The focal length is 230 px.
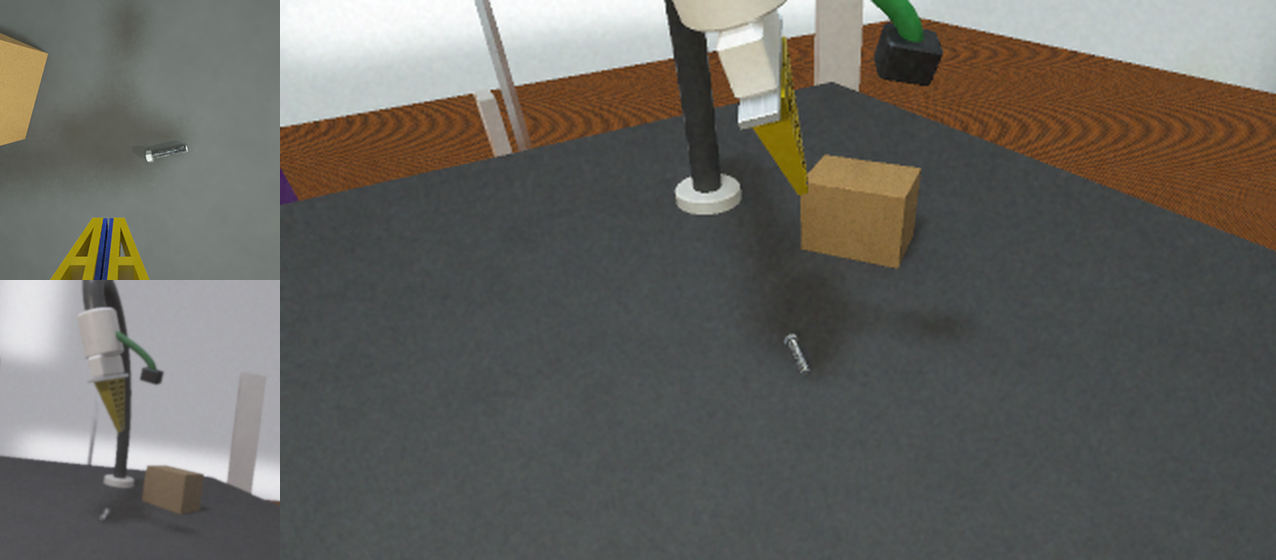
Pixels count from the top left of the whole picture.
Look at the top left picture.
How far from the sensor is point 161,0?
239 millimetres

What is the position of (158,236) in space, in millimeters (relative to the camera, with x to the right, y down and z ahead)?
(23, 122, 292)

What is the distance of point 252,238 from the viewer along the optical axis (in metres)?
0.267

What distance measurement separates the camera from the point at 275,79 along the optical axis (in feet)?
0.758

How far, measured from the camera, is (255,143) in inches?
9.70

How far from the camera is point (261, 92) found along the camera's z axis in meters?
0.236

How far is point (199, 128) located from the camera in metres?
0.255

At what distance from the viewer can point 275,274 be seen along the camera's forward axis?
269 millimetres

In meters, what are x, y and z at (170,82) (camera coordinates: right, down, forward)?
(0.033, -0.063, 0.252)

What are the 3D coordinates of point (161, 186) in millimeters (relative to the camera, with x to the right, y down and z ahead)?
(25, 56, 278)

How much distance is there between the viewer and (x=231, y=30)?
231 millimetres

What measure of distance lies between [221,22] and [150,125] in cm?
12.7

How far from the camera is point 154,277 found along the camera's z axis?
0.305m
